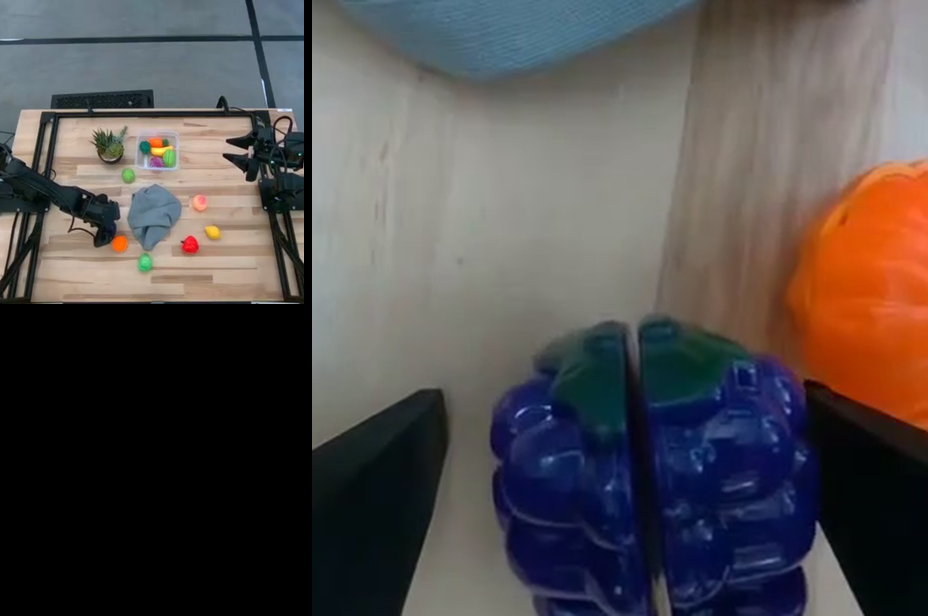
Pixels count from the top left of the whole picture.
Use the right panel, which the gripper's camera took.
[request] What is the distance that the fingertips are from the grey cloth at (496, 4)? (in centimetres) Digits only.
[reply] 7.1
